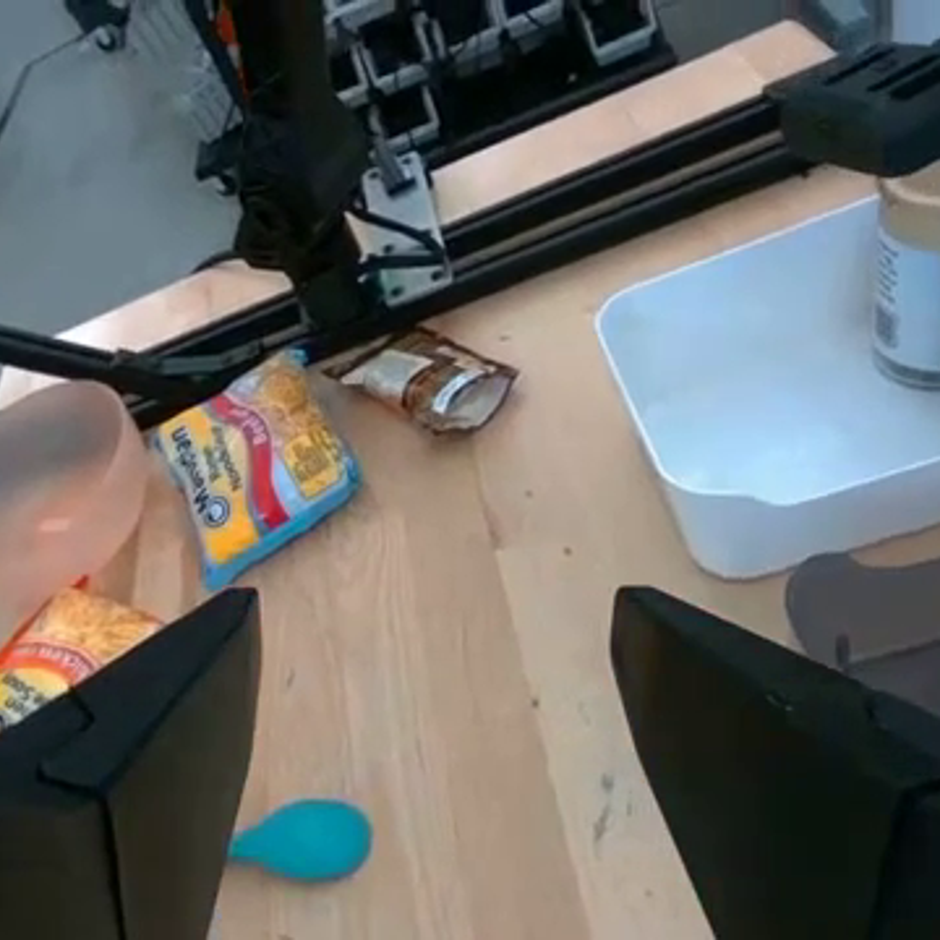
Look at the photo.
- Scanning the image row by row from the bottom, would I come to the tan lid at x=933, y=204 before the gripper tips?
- No.
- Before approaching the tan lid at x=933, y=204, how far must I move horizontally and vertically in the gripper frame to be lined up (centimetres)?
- 22.4 centimeters right, 4.0 centimeters up.
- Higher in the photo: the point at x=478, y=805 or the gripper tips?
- The gripper tips.
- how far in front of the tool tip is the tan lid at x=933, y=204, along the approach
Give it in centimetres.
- About 25.9 centimeters.
